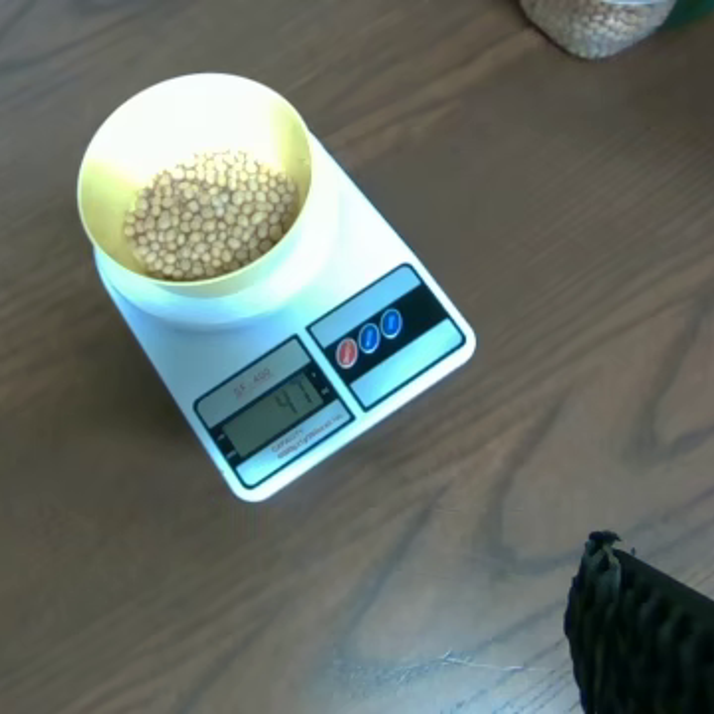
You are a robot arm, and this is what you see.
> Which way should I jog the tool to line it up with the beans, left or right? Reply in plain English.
For alignment with the beans, the direction of travel is left.
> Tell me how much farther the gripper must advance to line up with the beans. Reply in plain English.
In the gripper's forward direction, the gap from the tips to the beans measures 27.1 cm.
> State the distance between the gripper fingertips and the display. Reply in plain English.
Measured at the fingertips, my distance to the display is 24.2 cm.
